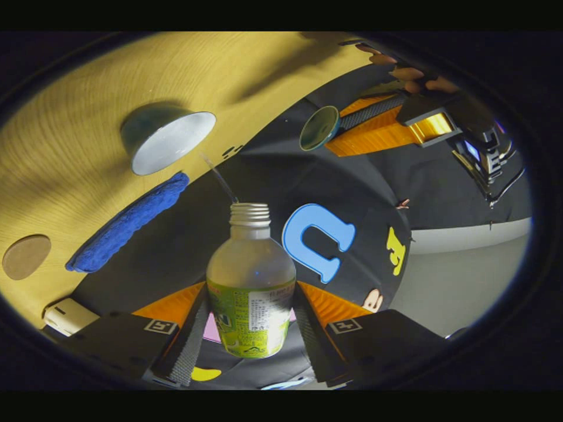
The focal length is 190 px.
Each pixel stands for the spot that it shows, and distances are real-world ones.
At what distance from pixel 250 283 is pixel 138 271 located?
51.4 cm

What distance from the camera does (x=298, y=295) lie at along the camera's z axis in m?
0.117

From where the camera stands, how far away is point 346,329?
6.7cm

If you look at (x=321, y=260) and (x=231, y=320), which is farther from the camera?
(x=321, y=260)

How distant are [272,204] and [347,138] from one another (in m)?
0.451

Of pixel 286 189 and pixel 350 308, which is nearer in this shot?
pixel 350 308

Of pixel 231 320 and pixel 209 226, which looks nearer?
pixel 231 320

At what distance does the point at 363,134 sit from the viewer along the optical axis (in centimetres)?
15.5

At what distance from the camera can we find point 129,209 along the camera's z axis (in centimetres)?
29.0

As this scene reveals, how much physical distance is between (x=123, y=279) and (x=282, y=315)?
54.3cm

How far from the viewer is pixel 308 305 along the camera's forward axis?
9.9cm

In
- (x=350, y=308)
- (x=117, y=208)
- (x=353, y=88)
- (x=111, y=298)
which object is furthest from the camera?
(x=353, y=88)

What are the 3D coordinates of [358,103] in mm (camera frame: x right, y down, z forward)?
(105, -153, 187)

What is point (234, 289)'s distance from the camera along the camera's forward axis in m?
0.094

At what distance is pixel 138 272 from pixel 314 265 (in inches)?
21.77

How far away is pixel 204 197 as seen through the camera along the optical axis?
0.567m

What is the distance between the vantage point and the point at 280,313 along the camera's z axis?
4.06 inches

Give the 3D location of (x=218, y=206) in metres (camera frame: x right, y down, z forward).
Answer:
(-0.199, -0.019, 0.569)

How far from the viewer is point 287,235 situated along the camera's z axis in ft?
1.911

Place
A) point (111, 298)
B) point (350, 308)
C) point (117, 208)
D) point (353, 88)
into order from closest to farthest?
point (350, 308) → point (117, 208) → point (111, 298) → point (353, 88)

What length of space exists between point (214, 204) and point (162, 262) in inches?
10.36

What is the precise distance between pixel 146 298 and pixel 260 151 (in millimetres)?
625

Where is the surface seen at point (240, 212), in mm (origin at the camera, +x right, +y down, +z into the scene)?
(-25, 1, 109)
